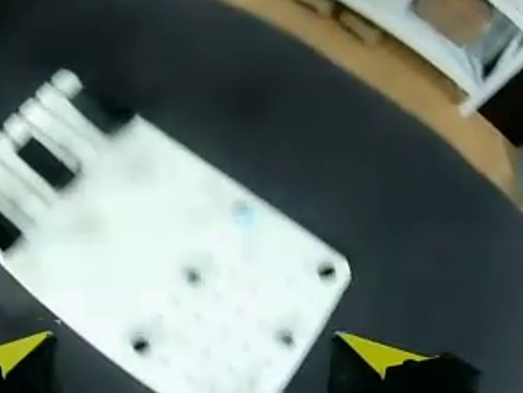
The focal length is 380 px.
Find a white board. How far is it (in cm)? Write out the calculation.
Location: (157, 259)
Opposite edges: (82, 337), (204, 160)
Size in pixels = √((204 − 82)² + (337 − 160)²) = 215 px
True size ≈ 15.9 cm
Distance = focal length × true size / size in pixels = 380 × 15.9 / 215 = 28.1 cm
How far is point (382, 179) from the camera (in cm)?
31.6
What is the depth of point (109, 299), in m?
0.250
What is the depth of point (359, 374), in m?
0.085
